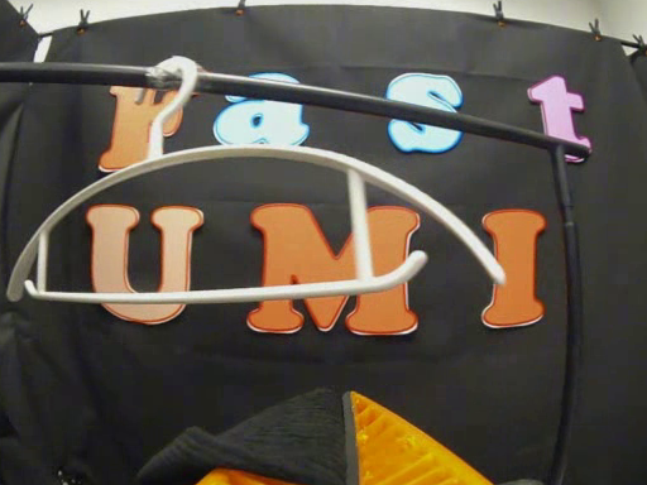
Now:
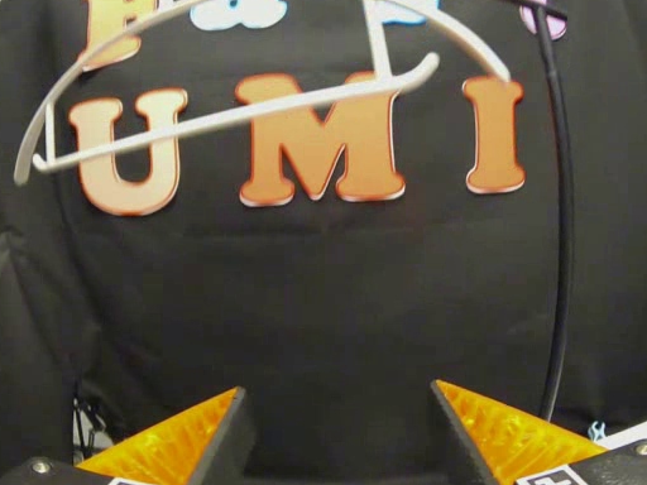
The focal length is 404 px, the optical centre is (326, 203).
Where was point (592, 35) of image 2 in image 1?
[617, 151]
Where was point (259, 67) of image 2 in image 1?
[276, 194]
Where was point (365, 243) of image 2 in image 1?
[372, 373]
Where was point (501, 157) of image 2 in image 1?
[519, 292]
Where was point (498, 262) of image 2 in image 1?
[509, 393]
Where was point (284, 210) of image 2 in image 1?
[292, 338]
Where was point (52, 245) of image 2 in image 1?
[56, 334]
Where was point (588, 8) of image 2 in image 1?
[613, 120]
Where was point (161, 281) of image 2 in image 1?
[159, 388]
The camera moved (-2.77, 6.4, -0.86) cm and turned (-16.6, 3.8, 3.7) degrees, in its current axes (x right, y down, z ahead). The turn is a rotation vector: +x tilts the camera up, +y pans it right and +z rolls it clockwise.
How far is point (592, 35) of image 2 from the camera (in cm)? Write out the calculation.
Match in image 1: (617, 151)
Lens distortion: too large to triangulate
Depth by eye ≈ 91.0 cm
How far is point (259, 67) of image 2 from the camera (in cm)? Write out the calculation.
Match in image 1: (276, 194)
Lens distortion: too large to triangulate
Depth by eye ≈ 92.0 cm
